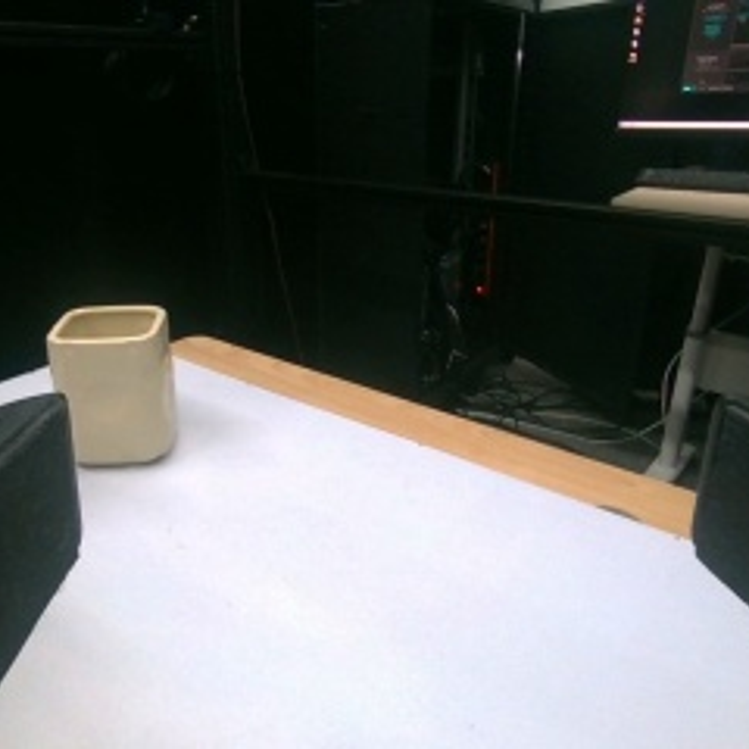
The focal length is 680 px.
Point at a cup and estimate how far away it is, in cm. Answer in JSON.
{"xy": [113, 382], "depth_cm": 50.0}
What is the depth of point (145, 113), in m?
1.511
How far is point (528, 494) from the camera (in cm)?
49.9
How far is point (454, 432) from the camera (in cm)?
61.7
